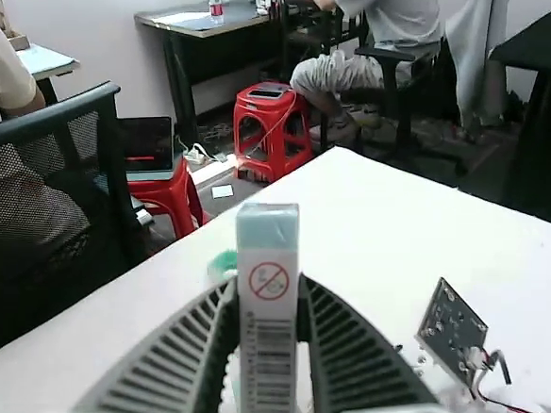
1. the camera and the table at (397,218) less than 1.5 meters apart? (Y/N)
Y
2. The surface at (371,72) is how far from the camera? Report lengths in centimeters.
197.7 centimeters
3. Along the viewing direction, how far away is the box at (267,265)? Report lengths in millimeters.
111 millimeters
